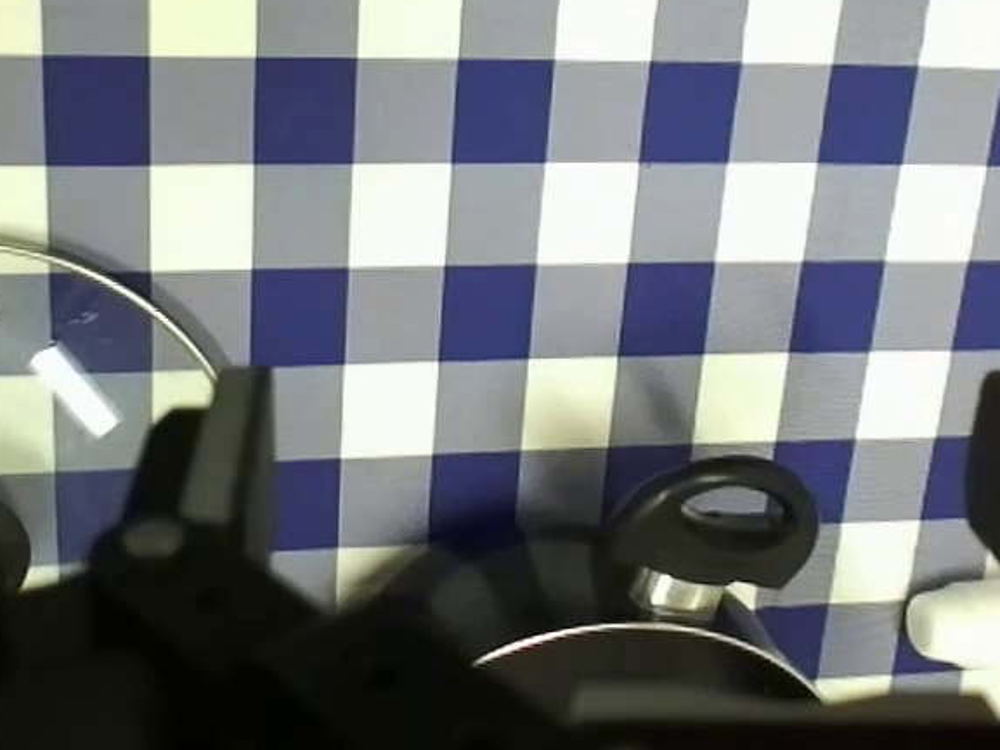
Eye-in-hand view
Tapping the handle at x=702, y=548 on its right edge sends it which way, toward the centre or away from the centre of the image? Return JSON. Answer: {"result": "toward the centre"}
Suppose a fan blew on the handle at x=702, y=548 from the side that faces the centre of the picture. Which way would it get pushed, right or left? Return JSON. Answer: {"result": "right"}
